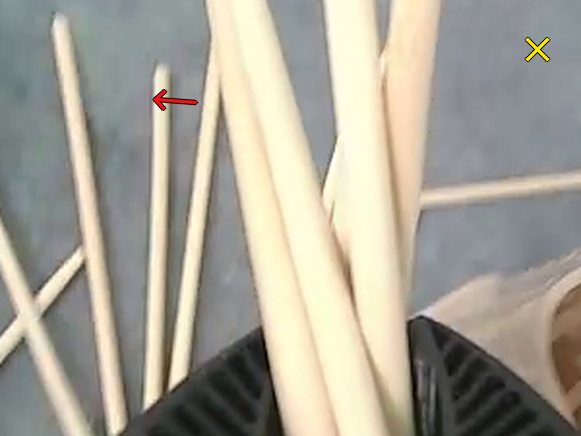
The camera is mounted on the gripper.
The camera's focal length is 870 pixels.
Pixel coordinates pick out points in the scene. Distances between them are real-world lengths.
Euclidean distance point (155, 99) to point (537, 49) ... 6.7 inches.
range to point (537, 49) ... 15.1 inches.
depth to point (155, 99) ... 13.7 inches.
